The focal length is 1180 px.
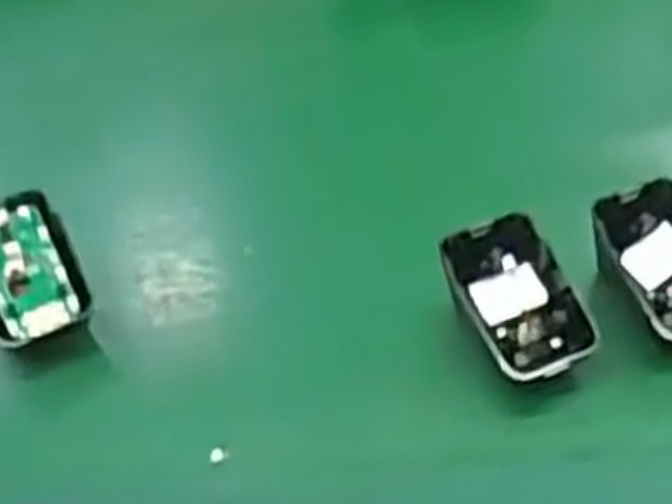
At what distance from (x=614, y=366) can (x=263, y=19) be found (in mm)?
383

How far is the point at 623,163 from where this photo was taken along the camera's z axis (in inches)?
30.68

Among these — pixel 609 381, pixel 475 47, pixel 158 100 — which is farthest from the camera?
pixel 158 100

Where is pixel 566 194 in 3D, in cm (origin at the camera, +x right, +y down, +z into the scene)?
(15.4, -3.8, 77.8)

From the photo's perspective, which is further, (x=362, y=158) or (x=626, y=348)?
(x=362, y=158)

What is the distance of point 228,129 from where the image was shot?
0.815m

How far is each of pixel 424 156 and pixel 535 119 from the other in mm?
77

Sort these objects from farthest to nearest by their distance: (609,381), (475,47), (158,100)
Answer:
1. (158,100)
2. (475,47)
3. (609,381)

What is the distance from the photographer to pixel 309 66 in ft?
2.533

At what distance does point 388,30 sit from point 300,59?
6.2cm

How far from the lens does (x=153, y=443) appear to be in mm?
478

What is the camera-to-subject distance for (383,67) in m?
0.760

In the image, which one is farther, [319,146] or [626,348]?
[319,146]

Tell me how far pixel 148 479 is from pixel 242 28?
1.260 feet

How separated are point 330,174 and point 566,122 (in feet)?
0.532

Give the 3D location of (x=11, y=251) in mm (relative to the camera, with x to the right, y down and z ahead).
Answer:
(-136, -1, 515)

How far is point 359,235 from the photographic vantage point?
0.809 metres

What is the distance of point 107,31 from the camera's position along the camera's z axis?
805 millimetres

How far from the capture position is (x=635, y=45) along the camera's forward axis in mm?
745

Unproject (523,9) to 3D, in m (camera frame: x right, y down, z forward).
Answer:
(0.119, -0.153, 0.735)

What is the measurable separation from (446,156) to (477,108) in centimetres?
3.8

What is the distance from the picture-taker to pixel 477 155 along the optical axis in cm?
76.7

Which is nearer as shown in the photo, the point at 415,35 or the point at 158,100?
the point at 415,35
